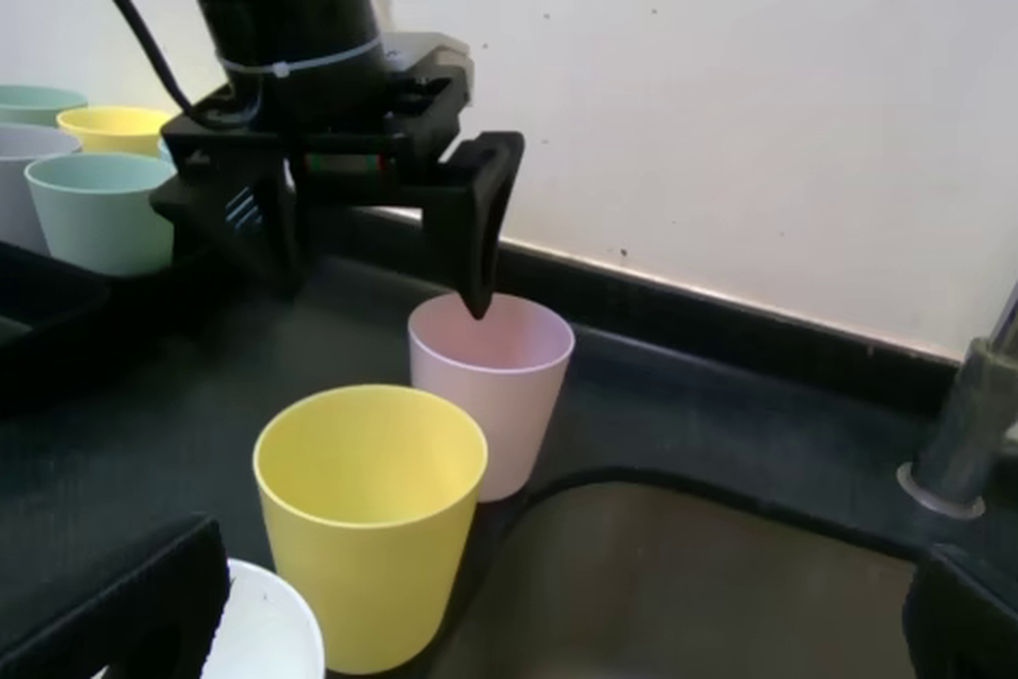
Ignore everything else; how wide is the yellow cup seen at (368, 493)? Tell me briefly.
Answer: About 6.8 cm.
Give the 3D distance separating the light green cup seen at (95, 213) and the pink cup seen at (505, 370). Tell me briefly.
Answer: Approximately 26.7 cm.
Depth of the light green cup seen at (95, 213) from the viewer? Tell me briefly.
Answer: 39.2 cm.
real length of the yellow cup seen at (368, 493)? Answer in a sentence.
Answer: It measures roughly 10.3 cm.
